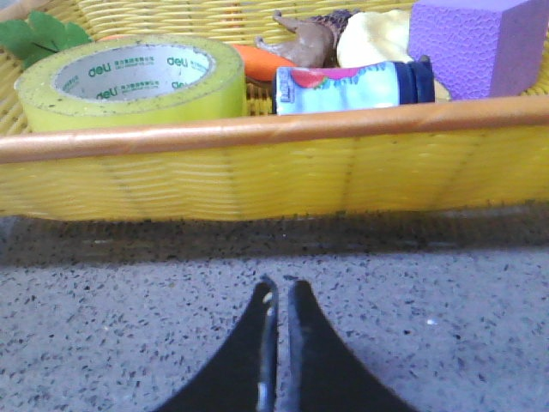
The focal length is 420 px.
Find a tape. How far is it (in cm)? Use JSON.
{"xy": [129, 81], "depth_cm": 26.0}
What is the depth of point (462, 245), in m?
0.19
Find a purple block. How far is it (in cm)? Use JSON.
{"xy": [476, 44], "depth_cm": 24.8}
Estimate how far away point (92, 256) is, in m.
0.20
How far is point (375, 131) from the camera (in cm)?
13.8
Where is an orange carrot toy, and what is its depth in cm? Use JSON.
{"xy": [262, 60], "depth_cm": 29.6}
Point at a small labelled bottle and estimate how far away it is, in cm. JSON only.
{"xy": [352, 86], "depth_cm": 21.4}
